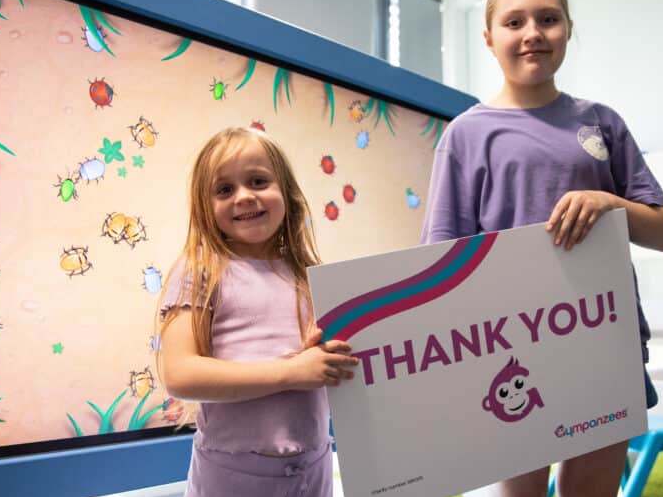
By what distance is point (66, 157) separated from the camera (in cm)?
106

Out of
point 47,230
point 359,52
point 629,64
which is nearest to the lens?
point 47,230

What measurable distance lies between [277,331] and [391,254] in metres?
0.19

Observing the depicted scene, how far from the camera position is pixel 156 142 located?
1168 millimetres

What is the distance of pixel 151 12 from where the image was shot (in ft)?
3.74

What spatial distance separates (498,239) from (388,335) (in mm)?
202

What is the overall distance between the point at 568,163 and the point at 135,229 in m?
0.73

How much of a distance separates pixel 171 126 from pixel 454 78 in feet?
14.9

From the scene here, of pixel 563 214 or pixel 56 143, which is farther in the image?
pixel 56 143

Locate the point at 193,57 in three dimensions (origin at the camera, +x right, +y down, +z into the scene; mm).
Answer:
(-260, -361, 1221)

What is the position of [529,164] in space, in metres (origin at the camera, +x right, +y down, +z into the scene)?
(0.29, -0.12, 0.93)

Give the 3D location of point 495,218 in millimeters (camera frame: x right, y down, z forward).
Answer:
(248, -45, 951)

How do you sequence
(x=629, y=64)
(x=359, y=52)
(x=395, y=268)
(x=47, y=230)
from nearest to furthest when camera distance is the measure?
(x=395, y=268), (x=47, y=230), (x=359, y=52), (x=629, y=64)

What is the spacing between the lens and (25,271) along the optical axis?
1.00 metres

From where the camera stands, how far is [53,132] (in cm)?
105

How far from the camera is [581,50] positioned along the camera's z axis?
479 centimetres

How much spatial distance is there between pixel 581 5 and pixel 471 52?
0.97 metres

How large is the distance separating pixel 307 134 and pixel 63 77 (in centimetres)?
52

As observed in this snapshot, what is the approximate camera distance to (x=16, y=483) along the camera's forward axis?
0.95m

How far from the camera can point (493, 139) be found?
96 centimetres

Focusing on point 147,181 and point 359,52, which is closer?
point 147,181

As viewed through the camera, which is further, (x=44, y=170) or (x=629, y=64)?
(x=629, y=64)

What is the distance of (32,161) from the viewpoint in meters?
1.02
